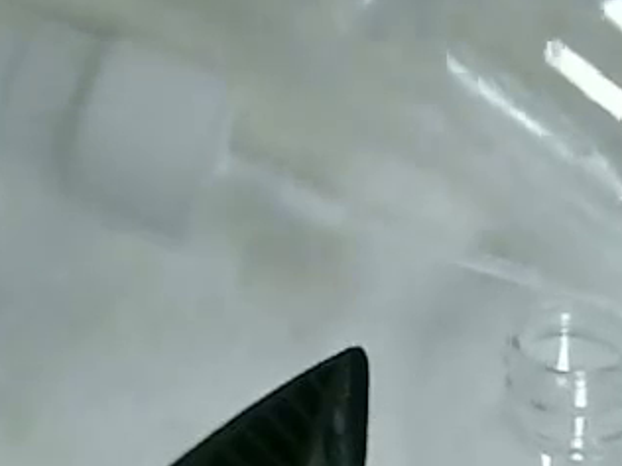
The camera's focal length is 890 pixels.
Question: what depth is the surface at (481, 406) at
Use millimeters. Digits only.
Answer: 154

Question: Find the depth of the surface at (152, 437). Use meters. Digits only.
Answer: 0.151

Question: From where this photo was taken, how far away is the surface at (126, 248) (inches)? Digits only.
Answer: 5.4

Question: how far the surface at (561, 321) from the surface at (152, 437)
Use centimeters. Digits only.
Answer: 7.2

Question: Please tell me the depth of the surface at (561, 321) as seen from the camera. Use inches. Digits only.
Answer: 5.8

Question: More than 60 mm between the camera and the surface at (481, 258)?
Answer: yes

